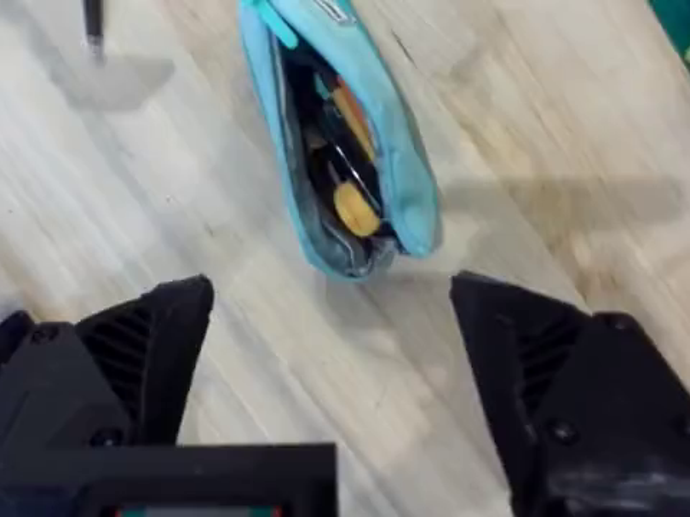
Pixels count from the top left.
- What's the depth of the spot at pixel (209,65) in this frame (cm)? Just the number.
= 41.4
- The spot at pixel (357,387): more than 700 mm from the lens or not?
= No.
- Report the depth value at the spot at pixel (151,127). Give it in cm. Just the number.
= 43.1
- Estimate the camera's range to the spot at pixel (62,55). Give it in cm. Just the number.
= 43.4
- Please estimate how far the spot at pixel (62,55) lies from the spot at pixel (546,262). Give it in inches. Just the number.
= 16.8
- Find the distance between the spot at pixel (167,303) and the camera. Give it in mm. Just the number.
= 164
